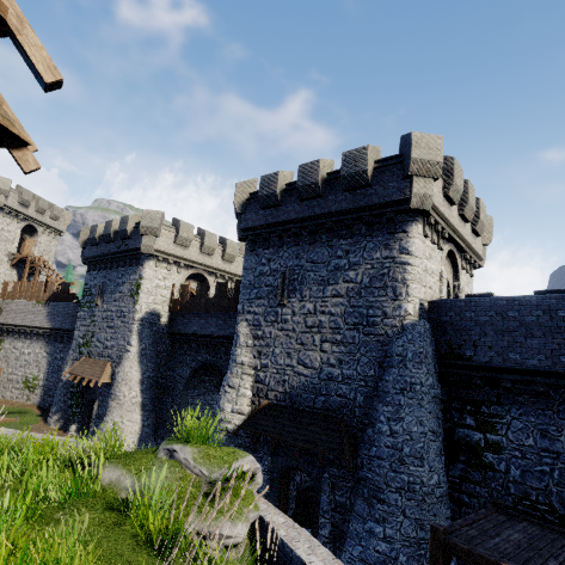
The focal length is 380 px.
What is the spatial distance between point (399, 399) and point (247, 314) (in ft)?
30.2

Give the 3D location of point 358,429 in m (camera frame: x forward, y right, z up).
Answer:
(15.62, 3.06, -5.91)

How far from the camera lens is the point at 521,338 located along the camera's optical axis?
13697 mm

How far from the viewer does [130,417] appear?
26.1m

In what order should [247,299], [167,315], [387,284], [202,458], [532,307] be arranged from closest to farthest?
[202,458] < [532,307] < [387,284] < [247,299] < [167,315]

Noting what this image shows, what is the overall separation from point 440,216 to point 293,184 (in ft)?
24.3

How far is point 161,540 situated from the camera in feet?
17.2

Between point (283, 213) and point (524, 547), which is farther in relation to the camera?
point (283, 213)

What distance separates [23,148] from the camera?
679 cm

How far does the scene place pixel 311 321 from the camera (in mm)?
18065

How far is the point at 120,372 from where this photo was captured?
1053 inches

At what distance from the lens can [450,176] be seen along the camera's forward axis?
17.2 meters

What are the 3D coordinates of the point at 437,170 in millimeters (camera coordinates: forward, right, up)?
(15639, 6293, 4583)

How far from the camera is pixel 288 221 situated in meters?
19.6

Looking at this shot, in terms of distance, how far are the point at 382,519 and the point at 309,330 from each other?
7.79 metres

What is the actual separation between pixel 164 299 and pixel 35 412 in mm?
17449

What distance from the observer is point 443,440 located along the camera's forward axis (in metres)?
15.5

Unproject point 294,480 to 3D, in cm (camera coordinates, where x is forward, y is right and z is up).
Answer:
(1911, 57, -978)

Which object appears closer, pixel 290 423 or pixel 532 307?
pixel 532 307

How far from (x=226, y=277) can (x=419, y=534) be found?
2468 cm

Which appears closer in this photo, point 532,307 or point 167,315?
point 532,307

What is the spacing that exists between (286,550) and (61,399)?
32.1 meters

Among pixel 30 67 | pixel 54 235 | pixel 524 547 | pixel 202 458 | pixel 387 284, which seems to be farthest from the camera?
pixel 54 235
